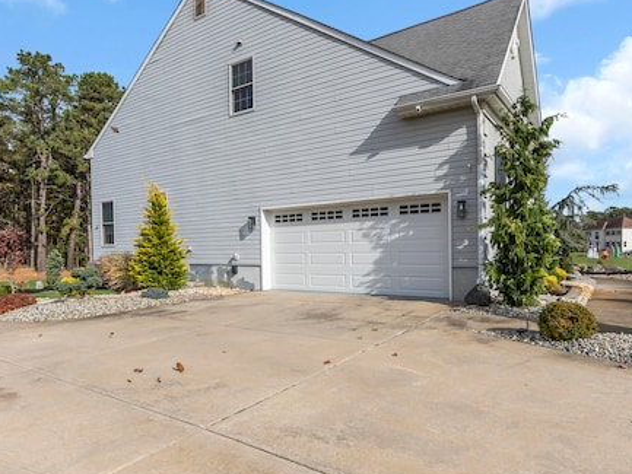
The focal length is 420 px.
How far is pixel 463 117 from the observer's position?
8735 mm

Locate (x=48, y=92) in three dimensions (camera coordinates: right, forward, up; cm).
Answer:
(-1620, 2477, 874)

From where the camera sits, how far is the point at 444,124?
8.96 metres

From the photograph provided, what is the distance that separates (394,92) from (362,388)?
7.52m

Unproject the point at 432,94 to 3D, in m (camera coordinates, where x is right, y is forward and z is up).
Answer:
(2.40, 8.79, 2.95)

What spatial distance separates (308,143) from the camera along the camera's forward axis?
35.4 feet

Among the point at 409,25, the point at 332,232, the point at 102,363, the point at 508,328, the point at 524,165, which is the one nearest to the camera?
the point at 102,363

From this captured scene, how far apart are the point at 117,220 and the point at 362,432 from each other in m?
14.3

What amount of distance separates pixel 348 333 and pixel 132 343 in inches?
116

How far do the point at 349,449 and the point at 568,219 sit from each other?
13.9 m

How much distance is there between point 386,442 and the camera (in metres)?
2.70

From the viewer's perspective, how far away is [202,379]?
3936mm

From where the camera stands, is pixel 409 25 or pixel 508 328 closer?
pixel 508 328

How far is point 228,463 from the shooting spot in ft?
7.97

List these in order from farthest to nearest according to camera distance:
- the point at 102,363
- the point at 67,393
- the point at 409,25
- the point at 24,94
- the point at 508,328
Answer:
the point at 24,94 → the point at 409,25 → the point at 508,328 → the point at 102,363 → the point at 67,393

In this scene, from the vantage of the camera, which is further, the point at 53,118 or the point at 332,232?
the point at 53,118

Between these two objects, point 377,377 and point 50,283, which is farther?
point 50,283

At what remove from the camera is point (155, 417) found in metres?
3.08

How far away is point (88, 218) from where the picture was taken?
2699 cm

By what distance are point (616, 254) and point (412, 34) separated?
37.6m

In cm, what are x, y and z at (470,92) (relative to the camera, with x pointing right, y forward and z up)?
(296, 822, 277)

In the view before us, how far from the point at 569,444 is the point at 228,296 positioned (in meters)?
8.61

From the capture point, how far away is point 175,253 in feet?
35.5
